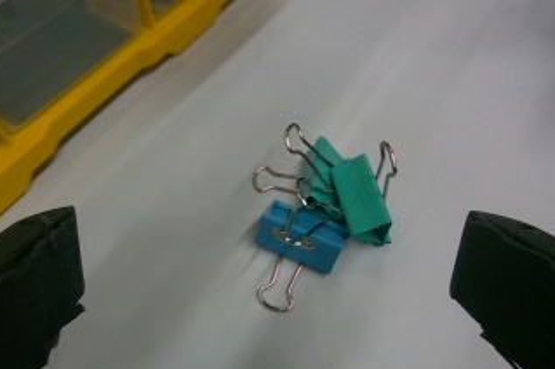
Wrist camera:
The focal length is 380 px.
> Tell me: right or left, which way does the teal binder clip at [361, 195] have to move to be centred across the width of the photo?
A) right B) left
B
> Would you say the blue clip at [300, 235] is wider than 5.1 cm?
A) No B) Yes
A
> Along the camera's axes, how far is it from the blue clip at [300, 235] to the teal binder clip at [361, 195] in each of left/right, up/down and forward/back?
A) 3.1 cm left, 2.0 cm down, 0.2 cm forward B) 3.1 cm right, 2.0 cm down, 0.2 cm forward C) 3.1 cm left, 2.0 cm up, 0.2 cm forward D) 3.1 cm right, 2.0 cm up, 0.2 cm forward
D
